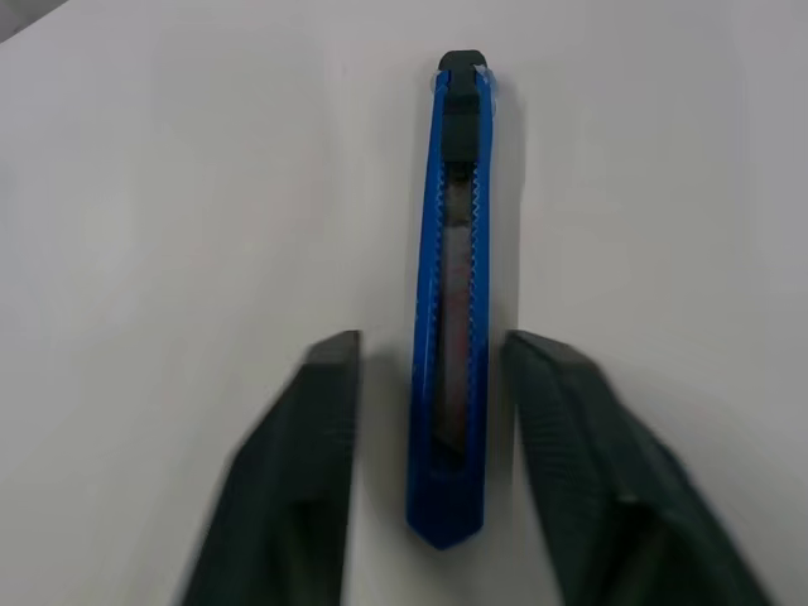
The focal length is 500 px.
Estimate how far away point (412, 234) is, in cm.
11.0
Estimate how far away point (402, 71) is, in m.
0.12
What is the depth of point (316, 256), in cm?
11.5
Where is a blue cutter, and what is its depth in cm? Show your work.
Location: (450, 352)
Edge pixels: (416, 298), (487, 300)
Size in pixels = sqrt((487 - 416)^2 + (300 - 298)^2) = 71 px
True size ≈ 1.5 cm
Depth = focal length * true size / size in pixels = 500 * 1.5 / 71 = 10.6 cm
